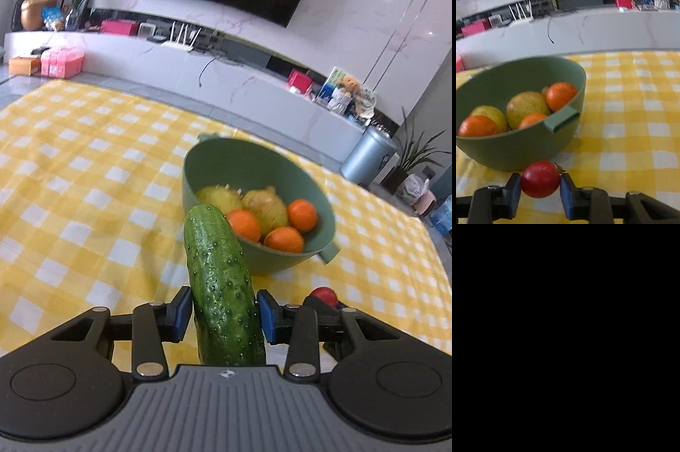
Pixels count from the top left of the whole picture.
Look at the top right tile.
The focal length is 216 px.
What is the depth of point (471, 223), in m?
0.065
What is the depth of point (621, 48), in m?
1.507
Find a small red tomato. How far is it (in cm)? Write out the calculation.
Position in the image: (540, 178)
Opposite edges: (540, 161), (541, 198)
Size in the image = sqrt((541 - 540)**2 + (198 - 161)**2) = 37 px
True size ~ 2.5 cm
Distance = focal length * true size / size in the image = 216 * 2.5 / 37 = 14.6 cm
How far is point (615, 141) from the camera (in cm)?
26.1
